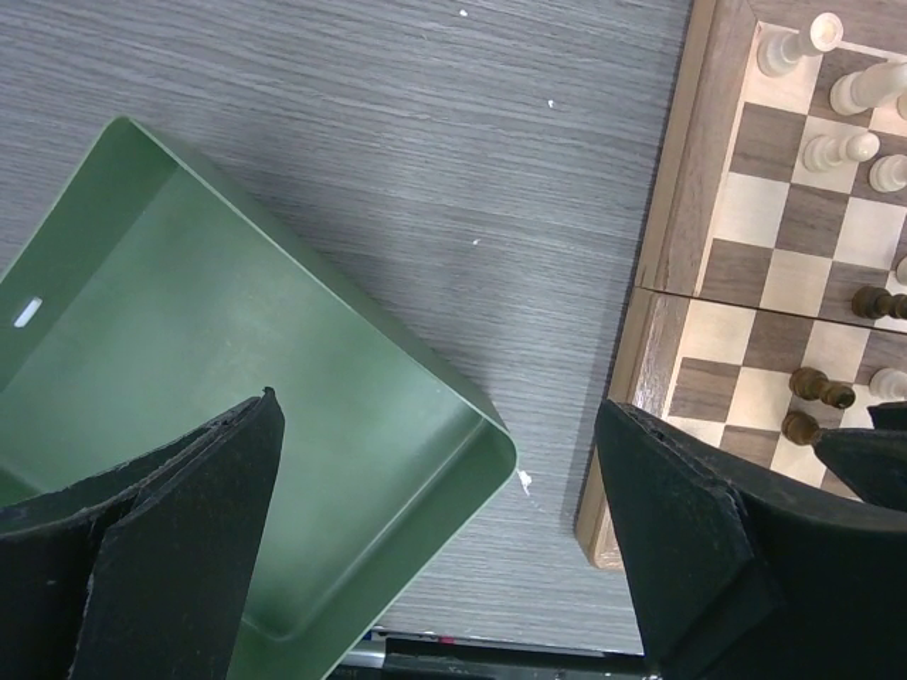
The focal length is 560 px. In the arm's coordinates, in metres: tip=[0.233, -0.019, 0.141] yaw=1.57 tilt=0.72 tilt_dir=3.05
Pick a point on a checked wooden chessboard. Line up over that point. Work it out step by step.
Checked wooden chessboard: at (760, 244)
Going straight down, the gripper lands at: (427, 355)
Gap right in the picture ~ 0.154 m
Gap up in the picture ~ 0.046 m
Picture right, in the arm's axes = (cos(yaw), sin(yaw)) = (cos(1.57), sin(1.57)) = (0.001, 1.000)
Picture up, in the arm's axes = (-sin(yaw), cos(yaw)) = (-1.000, 0.001)
Move = gap right * picture right + gap up * picture up = 0.154 * (0.001, 1.000) + 0.046 * (-1.000, 0.001) = (-0.046, 0.154) m
Target = tip + move = (0.233, -0.019) + (-0.046, 0.154) = (0.187, 0.135) m
Distance to move = sqrt((-0.046)**2 + 0.154**2) = 0.161 m
Lined up before the move (within 0.02 m)? 0.161 >= 0.02, so no
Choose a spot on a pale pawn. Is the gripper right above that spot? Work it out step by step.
Pale pawn: at (826, 152)
Going straight down, the gripper lands at: (427, 355)
Gap right in the picture ~ 0.175 m
Gap up in the picture ~ 0.086 m
Picture right, in the arm's axes = (cos(yaw), sin(yaw)) = (cos(1.57), sin(1.57)) = (0.001, 1.000)
Picture up, in the arm's axes = (-sin(yaw), cos(yaw)) = (-1.000, 0.001)
Move = gap right * picture right + gap up * picture up = 0.175 * (0.001, 1.000) + 0.086 * (-1.000, 0.001) = (-0.086, 0.175) m
Target = tip + move = (0.233, -0.019) + (-0.086, 0.175) = (0.147, 0.156) m
Distance to move = sqrt((-0.086)**2 + 0.175**2) = 0.195 m
Lined up (within 0.02 m)? 0.195 >= 0.02, so no
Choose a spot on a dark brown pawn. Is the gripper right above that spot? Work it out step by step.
Dark brown pawn: at (811, 383)
Going straight down, the gripper lands at: (427, 355)
Gap right in the picture ~ 0.180 m
Gap up in the picture ~ -0.018 m
Picture right, in the arm's axes = (cos(yaw), sin(yaw)) = (cos(1.57), sin(1.57)) = (0.001, 1.000)
Picture up, in the arm's axes = (-sin(yaw), cos(yaw)) = (-1.000, 0.001)
Move = gap right * picture right + gap up * picture up = 0.180 * (0.001, 1.000) + (-0.018) * (-1.000, 0.001) = (0.018, 0.180) m
Target = tip + move = (0.233, -0.019) + (0.018, 0.180) = (0.251, 0.161) m
Distance to move = sqrt(0.018**2 + 0.180**2) = 0.181 m
Lined up (within 0.02 m)? 0.181 >= 0.02, so no
